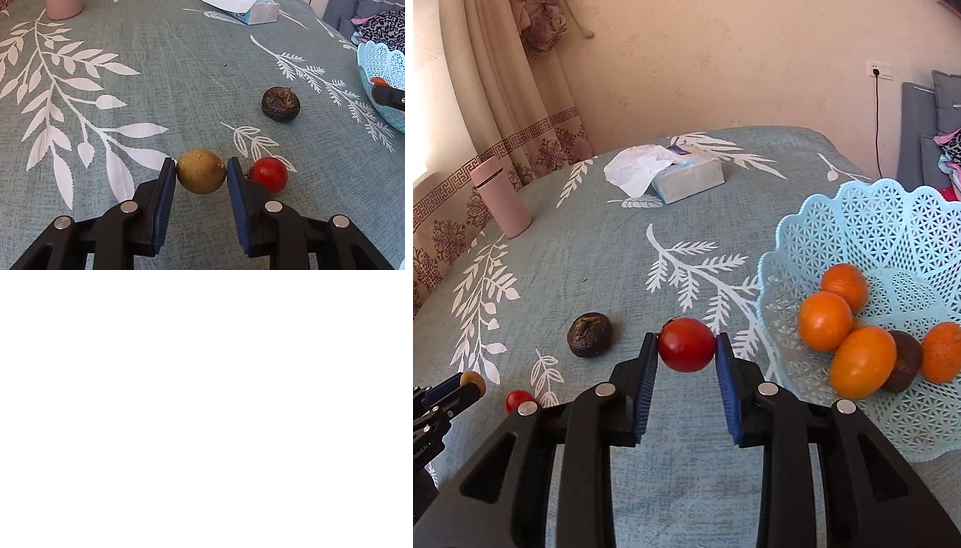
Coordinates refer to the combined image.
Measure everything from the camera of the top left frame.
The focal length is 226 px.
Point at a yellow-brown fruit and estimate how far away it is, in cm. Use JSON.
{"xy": [201, 172], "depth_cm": 11.4}
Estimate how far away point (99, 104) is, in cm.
19.1
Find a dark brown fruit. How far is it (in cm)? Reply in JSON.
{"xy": [280, 105], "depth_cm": 20.7}
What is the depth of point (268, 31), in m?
0.37
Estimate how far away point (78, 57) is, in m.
0.23
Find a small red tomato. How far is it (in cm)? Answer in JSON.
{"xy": [268, 174], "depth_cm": 14.5}
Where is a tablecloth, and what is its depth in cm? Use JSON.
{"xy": [144, 69], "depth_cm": 23.9}
